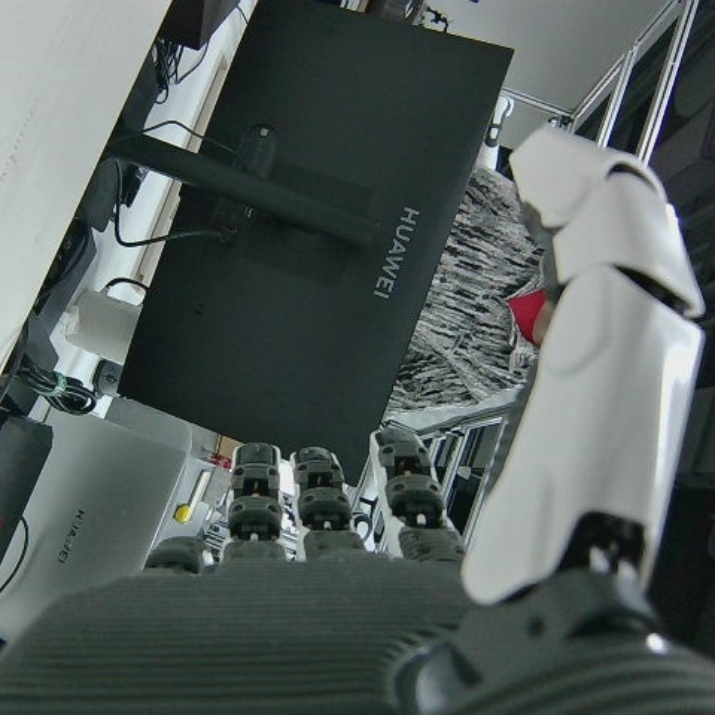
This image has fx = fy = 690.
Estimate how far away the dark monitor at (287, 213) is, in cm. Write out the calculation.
Actual span ≈ 28.0 cm
Opposite edges: (199, 181), (435, 267)
Span in pixels = √((435 − 199)² + (267 − 181)²) = 251 px
Depth = focal length × actual span / span in pixels = 690 × 28.0 / 251 = 77.0 cm
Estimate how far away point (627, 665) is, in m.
0.076
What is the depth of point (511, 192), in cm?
126.1
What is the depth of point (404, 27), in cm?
80.9
